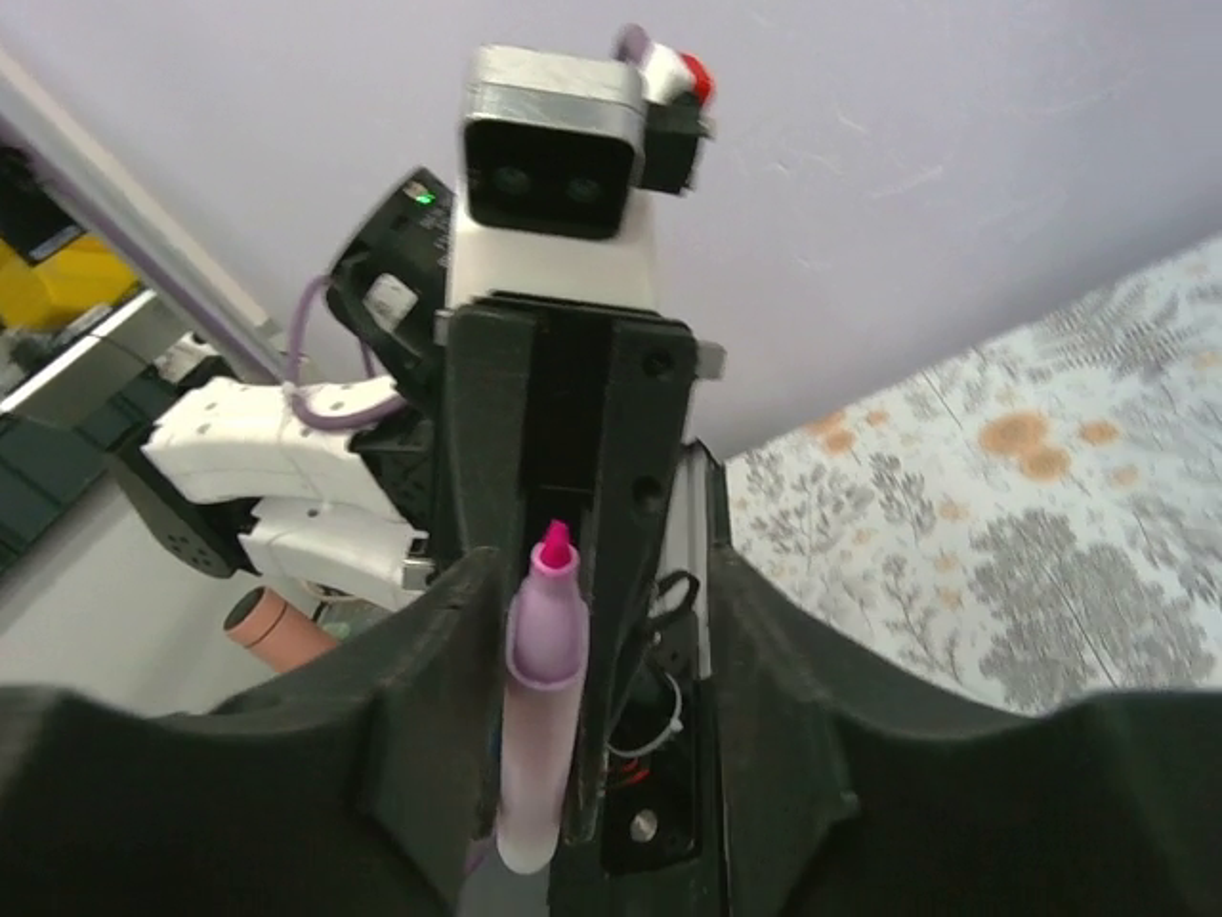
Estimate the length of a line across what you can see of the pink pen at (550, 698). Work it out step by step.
Real span ≈ 1.3 cm
Endpoints: (505, 696), (579, 700)
Span in the image = √((579 − 505)² + (700 − 696)²) = 74 px
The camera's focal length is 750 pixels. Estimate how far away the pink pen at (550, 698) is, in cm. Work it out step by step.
Distance = focal length × real span / span in the image = 750 × 1.3 / 74 = 13.2 cm
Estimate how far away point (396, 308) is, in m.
0.269
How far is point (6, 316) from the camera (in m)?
2.113
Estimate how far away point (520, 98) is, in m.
0.168
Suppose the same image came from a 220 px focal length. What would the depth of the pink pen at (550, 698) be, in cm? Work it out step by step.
Distance = focal length × real span / span in the image = 220 × 1.3 / 74 = 3.9 cm
